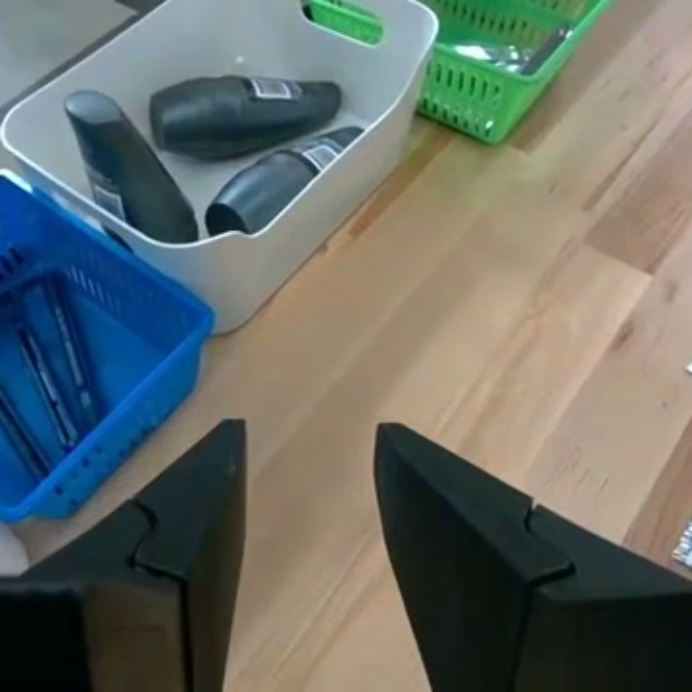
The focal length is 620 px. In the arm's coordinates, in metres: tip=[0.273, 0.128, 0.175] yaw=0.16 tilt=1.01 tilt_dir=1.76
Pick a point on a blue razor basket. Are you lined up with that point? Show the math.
Blue razor basket: pixel (2, 237)
Spot straight below the gripper: (301, 663)
Error right in the image ~ -0.149 m
Error up in the image ~ 0.195 m
Image right, in the arm's axes = (cos(yaw), sin(yaw)) = (cos(0.16), sin(0.16)) = (0.987, 0.159)
Image up, in the arm's axes = (-sin(yaw), cos(yaw)) = (-0.159, 0.987)
Move = error right * image right + error up * image up = -0.149 * (0.987, 0.159) + 0.195 * (-0.159, 0.987) = (-0.178, 0.169) m
New position = tip + move = (0.273, 0.128) + (-0.178, 0.169) = (0.095, 0.297) m
Length of the move = sqrt((-0.178)**2 + 0.169**2) = 0.245 m
Lined up (within 0.02 m)? 0.245 >= 0.02, so no
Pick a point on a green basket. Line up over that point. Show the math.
Green basket: pixel (479, 97)
Spot straight below the gripper: (301, 663)
Error right in the image ~ 0.110 m
Error up in the image ~ 0.272 m
Image right, in the arm's axes = (cos(yaw), sin(yaw)) = (cos(0.16), sin(0.16)) = (0.987, 0.159)
Image up, in the arm's axes = (-sin(yaw), cos(yaw)) = (-0.159, 0.987)
Move = error right * image right + error up * image up = 0.110 * (0.987, 0.159) + 0.272 * (-0.159, 0.987) = (0.065, 0.286) m
New position = tip + move = (0.273, 0.128) + (0.065, 0.286) = (0.338, 0.414) m
Length of the move = sqrt(0.065**2 + 0.286**2) = 0.293 m
Lined up before moving (within 0.02 m)? 0.293 >= 0.02, so no
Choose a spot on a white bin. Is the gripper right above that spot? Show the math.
White bin: pixel (202, 37)
Spot straight below the gripper: (301, 663)
Error right in the image ~ -0.045 m
Error up in the image ~ 0.315 m
Image right, in the arm's axes = (cos(yaw), sin(yaw)) = (cos(0.16), sin(0.16)) = (0.987, 0.159)
Image up, in the arm's axes = (-sin(yaw), cos(yaw)) = (-0.159, 0.987)
Move = error right * image right + error up * image up = -0.045 * (0.987, 0.159) + 0.315 * (-0.159, 0.987) = (-0.095, 0.304) m
New position = tip + move = (0.273, 0.128) + (-0.095, 0.304) = (0.178, 0.432) m
Length of the move = sqrt((-0.095)**2 + 0.304**2) = 0.318 m
Lined up (within 0.02 m)? 0.318 >= 0.02, so no
